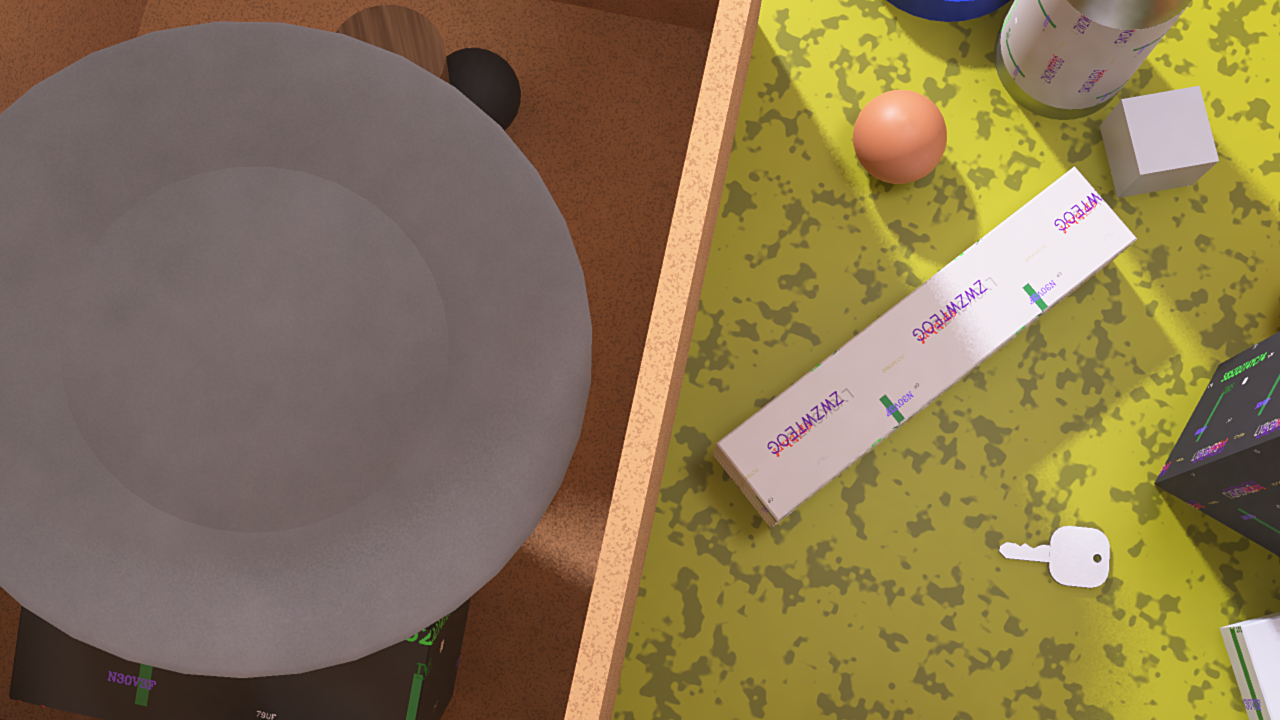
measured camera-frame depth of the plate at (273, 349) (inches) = 21
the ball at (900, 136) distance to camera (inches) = 28
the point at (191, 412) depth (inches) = 21
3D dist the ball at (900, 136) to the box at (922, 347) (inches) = 4
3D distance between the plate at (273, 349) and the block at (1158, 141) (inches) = 16
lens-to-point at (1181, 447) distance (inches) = 28
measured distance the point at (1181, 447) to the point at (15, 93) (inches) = 21
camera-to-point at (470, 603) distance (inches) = 28
